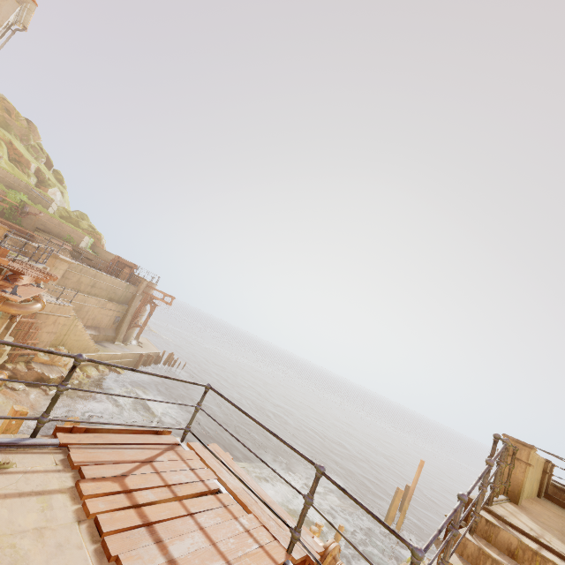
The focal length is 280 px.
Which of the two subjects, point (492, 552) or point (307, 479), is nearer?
point (492, 552)

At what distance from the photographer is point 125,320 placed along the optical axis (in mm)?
28797

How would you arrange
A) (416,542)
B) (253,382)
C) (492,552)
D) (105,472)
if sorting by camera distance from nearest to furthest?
(105,472) < (492,552) < (416,542) < (253,382)

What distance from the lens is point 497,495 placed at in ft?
16.5

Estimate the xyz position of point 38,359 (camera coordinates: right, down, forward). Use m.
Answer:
(-14.82, 4.69, 17.16)

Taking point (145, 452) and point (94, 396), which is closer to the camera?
point (145, 452)

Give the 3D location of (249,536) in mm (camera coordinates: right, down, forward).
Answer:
(-367, 2813, 3131)

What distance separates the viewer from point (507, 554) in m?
3.57

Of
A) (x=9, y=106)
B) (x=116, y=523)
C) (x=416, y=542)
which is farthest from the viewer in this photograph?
(x=9, y=106)

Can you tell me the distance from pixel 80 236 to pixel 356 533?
112 ft

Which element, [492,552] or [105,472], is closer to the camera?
[105,472]

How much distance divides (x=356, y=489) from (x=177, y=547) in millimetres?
31155

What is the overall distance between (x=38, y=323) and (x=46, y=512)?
61.3ft

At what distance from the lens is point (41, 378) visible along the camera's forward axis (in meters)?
16.8

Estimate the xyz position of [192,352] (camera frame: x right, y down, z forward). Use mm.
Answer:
(-19249, 14930, 60094)

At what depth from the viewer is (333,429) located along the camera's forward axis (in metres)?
49.7

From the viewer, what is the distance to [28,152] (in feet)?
105

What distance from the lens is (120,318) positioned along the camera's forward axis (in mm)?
28031

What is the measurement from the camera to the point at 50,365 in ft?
59.0

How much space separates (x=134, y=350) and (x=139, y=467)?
29860 mm

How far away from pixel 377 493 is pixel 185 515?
110 ft

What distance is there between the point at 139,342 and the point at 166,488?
34.6m

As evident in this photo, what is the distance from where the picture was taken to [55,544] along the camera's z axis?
217cm
